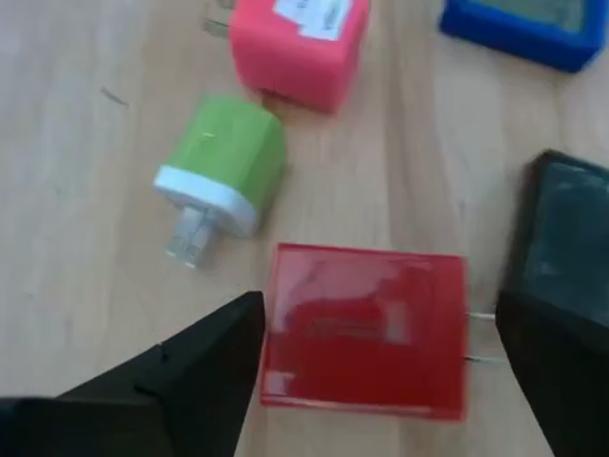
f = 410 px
### What distance is the spot at pixel <593, 243> from the camera at (inches)? Reply in plain English.
Looks like 5.2 inches.

### Give me the range from the camera to the pink cube at <300, 46>. I need it in inches. Reply in plain English.
5.1 inches from the camera.

### Which is further into the scene, the spot at pixel <348, 188> or the flat red block at <366, 331>? Reply in plain English.
The more distant is the spot at pixel <348, 188>.

### Which is nearer to us in this shot, the green plug cube at <221, 161> or the spot at pixel <529, 340>? Reply in plain English.
Looks like the spot at pixel <529, 340>.

### Depth of the spot at pixel <79, 90> from the viewer (inches)? Reply in plain English.
I'd say 6.6 inches.

